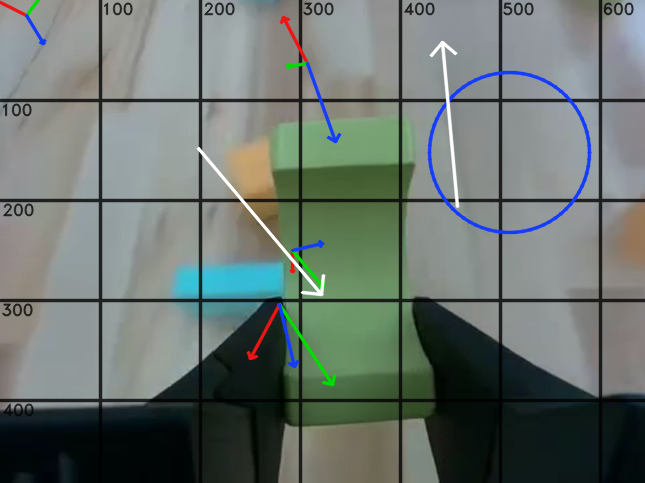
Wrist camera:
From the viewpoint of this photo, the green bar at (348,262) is 0.10 meters away.
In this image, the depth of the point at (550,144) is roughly 0.26 meters.
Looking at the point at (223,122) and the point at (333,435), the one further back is the point at (223,122).
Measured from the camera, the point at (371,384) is 0.09 meters away.
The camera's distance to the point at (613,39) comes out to 0.31 meters.
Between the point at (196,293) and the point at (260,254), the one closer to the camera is the point at (196,293).
